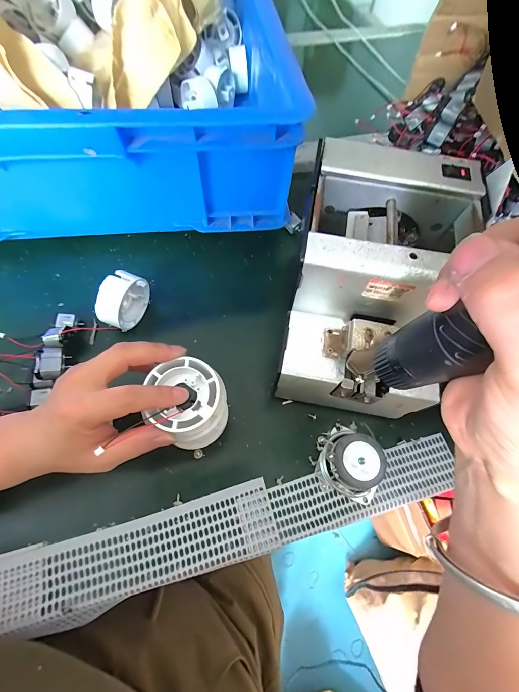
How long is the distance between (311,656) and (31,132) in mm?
1079

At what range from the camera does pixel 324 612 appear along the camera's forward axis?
78.0 cm

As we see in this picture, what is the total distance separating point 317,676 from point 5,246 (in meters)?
1.045

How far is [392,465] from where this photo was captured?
28.2 centimetres

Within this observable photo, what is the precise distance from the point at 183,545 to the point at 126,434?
0.117 meters

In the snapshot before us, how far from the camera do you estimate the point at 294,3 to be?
72.6 cm

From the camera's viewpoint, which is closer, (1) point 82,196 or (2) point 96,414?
(2) point 96,414

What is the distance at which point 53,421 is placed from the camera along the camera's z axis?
190 millimetres

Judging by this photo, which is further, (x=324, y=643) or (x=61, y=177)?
(x=324, y=643)

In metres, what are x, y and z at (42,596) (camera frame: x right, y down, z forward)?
(-0.163, 0.189, 0.227)

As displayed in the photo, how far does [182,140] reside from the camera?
243mm

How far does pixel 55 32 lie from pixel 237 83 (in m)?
0.223

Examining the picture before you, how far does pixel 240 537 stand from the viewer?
250 millimetres

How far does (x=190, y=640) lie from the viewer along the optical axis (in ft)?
0.915

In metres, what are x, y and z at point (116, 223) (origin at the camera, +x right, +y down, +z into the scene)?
(-0.157, -0.135, 0.330)

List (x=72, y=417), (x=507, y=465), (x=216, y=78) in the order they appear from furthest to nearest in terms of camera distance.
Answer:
(x=216, y=78)
(x=72, y=417)
(x=507, y=465)

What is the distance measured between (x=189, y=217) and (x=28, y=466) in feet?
0.871

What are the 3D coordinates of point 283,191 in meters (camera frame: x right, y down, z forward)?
(0.024, -0.154, 0.299)

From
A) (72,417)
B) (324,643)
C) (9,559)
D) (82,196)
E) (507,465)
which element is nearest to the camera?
(507,465)

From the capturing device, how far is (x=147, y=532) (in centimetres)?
24.9

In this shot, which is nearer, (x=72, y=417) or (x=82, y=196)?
(x=72, y=417)

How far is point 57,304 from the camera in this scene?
0.322 metres

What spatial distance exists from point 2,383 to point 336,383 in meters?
0.306
